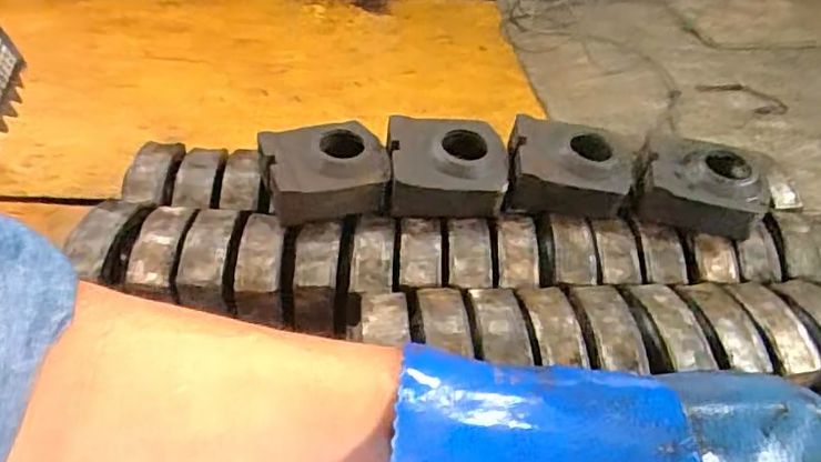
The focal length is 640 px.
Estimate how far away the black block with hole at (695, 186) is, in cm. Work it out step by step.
Endpoints: (638, 176), (769, 202)
Actual size ≈ 21.4 cm
Apparent size = √((769 - 638)² + (202 - 176)²) = 134 px
Depth = focal length · actual size / apparent size = 640 · 21.4 / 134 = 102.2 cm
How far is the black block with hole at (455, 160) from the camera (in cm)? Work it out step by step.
Endpoints: (391, 167), (508, 167)
Actual size ≈ 18.7 cm
Apparent size = 508 - 391 = 117 px
Depth = focal length · actual size / apparent size = 640 · 18.7 / 117 = 102.3 cm
